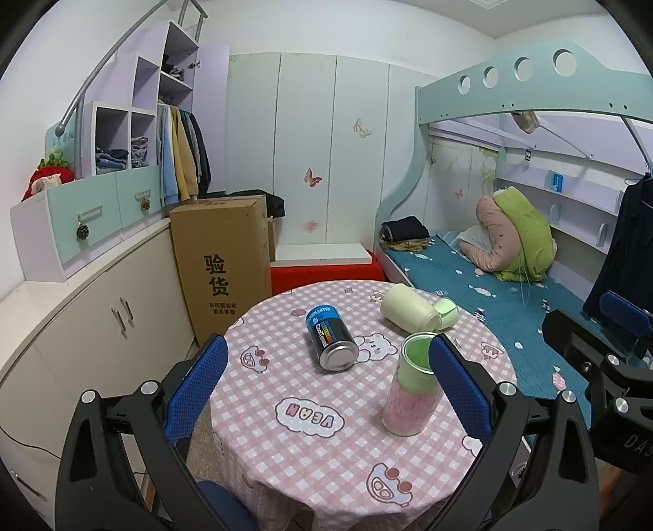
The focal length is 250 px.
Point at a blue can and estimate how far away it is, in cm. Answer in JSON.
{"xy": [336, 349], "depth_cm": 36.3}
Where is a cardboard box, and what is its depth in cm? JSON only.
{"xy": [218, 237], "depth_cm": 107.2}
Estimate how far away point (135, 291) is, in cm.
75.5
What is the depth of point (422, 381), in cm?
22.6
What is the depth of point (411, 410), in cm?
24.6
